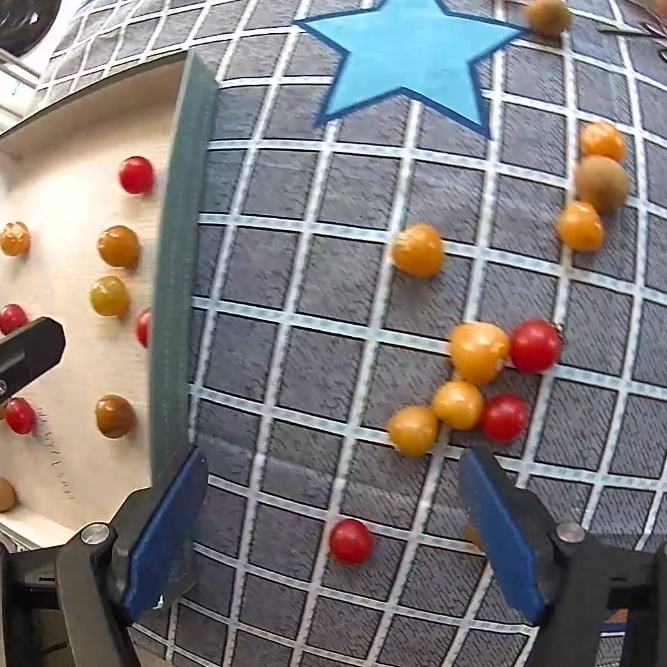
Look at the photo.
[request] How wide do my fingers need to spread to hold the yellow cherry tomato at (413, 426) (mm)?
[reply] It measures about 21 millimetres.
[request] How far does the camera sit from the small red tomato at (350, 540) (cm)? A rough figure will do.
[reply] Its depth is about 16 centimetres.
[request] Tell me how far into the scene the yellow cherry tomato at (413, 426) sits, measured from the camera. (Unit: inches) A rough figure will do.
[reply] Approximately 6 inches.
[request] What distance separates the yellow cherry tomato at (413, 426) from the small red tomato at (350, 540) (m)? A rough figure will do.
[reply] I get 0.06 metres.
